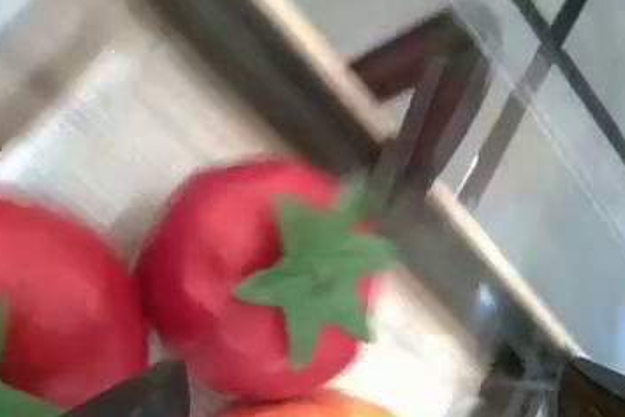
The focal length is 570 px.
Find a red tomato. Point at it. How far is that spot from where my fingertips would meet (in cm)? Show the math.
Where the fingertips would meet: pixel (374, 386), depth: about 10.9 cm
Red tomato: pixel (215, 234), depth: about 12.9 cm
Ahead = object depth - fingertip depth = 12.9 - 10.9 = 2.0 cm
Right of the fingertips: about -3.4 cm
Down from the fingertips: about -3.1 cm
Total distance = sqrt(ahead^2 + right^2 + down^2) = sqrt(2.0^2 + (-3.4)^2 + (-3.1)^2) = 5.0 cm
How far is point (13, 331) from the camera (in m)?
0.103
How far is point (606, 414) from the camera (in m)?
0.089
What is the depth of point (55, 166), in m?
0.167
